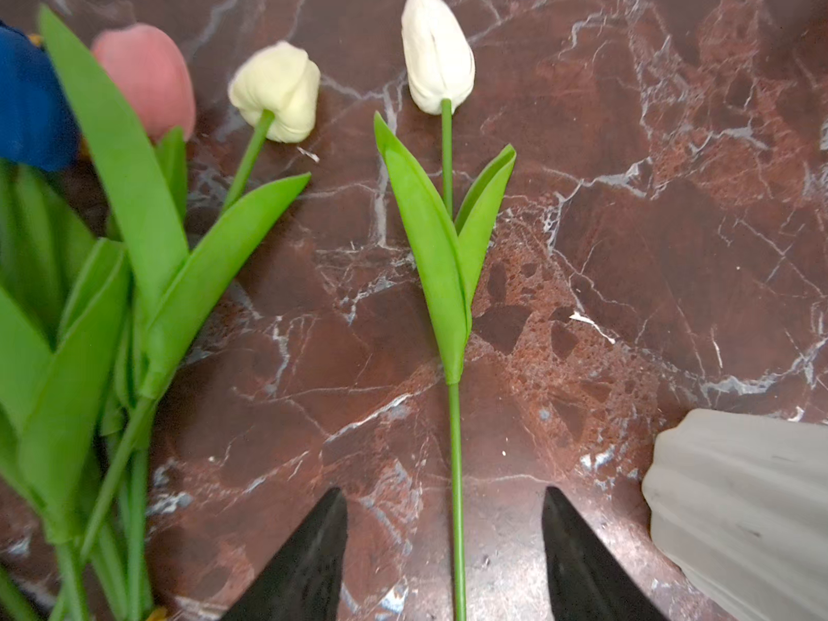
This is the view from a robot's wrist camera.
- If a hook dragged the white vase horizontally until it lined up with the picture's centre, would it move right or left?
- Left
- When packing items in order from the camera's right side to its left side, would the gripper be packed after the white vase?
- Yes
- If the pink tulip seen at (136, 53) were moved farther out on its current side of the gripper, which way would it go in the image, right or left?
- Left
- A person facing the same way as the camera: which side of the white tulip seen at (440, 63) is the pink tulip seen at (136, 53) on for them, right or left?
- Left
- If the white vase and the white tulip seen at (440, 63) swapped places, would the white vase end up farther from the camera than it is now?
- Yes
